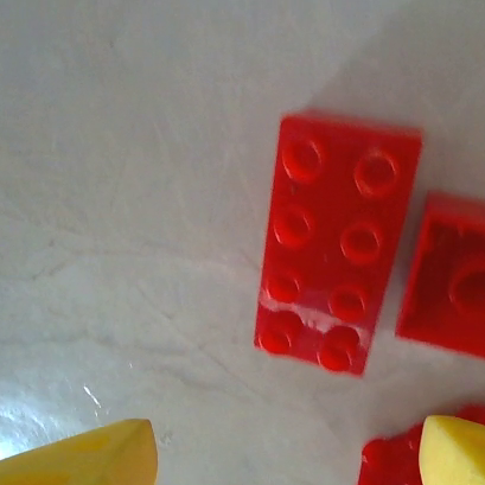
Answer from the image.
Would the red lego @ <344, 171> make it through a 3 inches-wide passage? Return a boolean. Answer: true
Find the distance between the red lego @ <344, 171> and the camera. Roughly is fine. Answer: Estimated at 4 inches.
